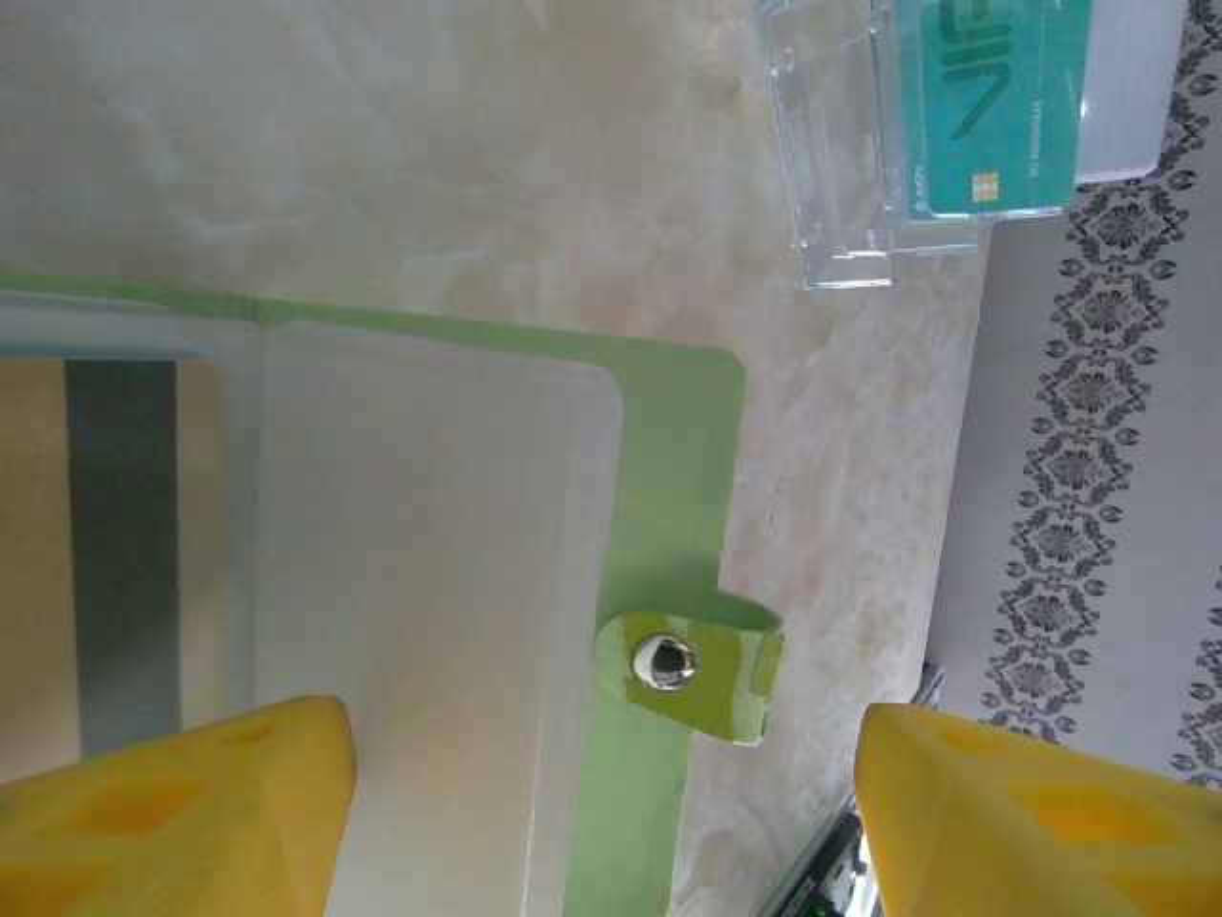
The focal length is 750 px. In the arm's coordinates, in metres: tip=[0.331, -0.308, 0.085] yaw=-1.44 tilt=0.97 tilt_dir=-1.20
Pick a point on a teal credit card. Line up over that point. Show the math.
Teal credit card: at (990, 67)
Spot straight below the gripper: (569, 724)
Gap right in the picture ≈ 0.222 m
Gap up in the picture ≈ 0.120 m
Picture right, in the arm's axes = (cos(yaw), sin(yaw)) = (cos(-1.44), sin(-1.44)) = (0.130, -0.991)
Picture up, in the arm's axes = (-sin(yaw), cos(yaw)) = (0.991, 0.130)
Move = gap right × picture right + gap up × picture up = 0.222 × (0.130, -0.991) + 0.120 × (0.991, 0.130) = (0.148, -0.204) m
Goal = tip + move = (0.331, -0.308) + (0.148, -0.204) = (0.479, -0.512) m
Distance to move = √(0.148² + (-0.204)²) = 0.252 m
Lined up to begin with (within 0.02 m)? 0.252 ≥ 0.02, so no
